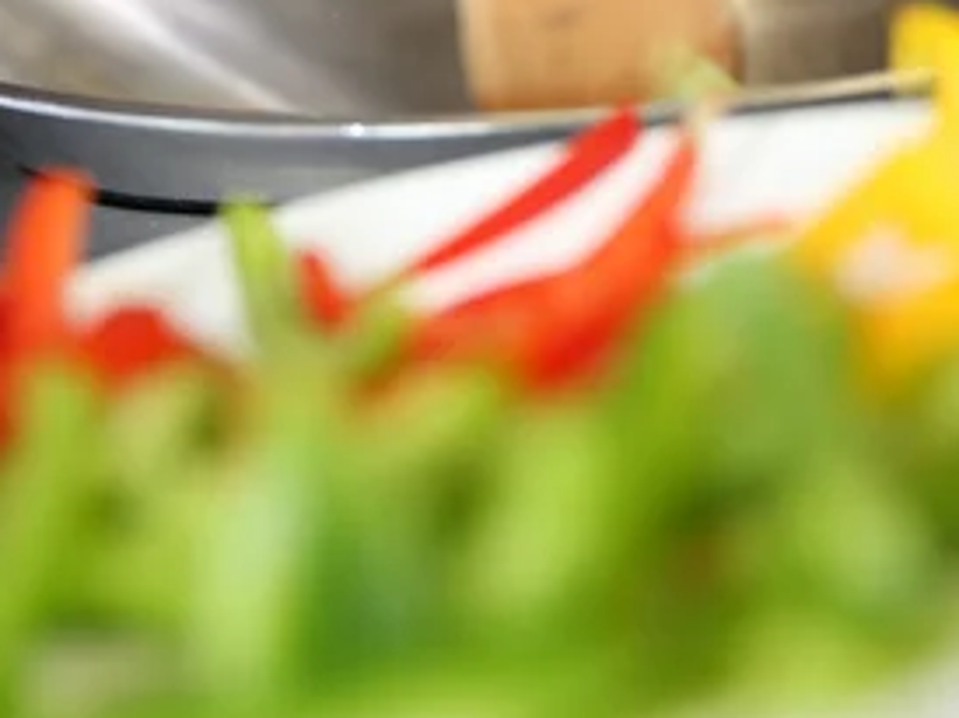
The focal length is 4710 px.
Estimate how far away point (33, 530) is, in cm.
64.7
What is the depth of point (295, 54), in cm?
112.5
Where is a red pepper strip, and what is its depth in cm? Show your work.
Pixel: (572, 295)
Endpoints: (418, 359), (694, 173)
Apparent size = sqrt((694 - 418)^2 + (359 - 173)^2) = 333 px
Real size: about 5.0 cm
Depth = focal length * real size / apparent size = 4710 * 5.0 / 333 = 70.7 cm
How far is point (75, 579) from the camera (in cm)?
64.9
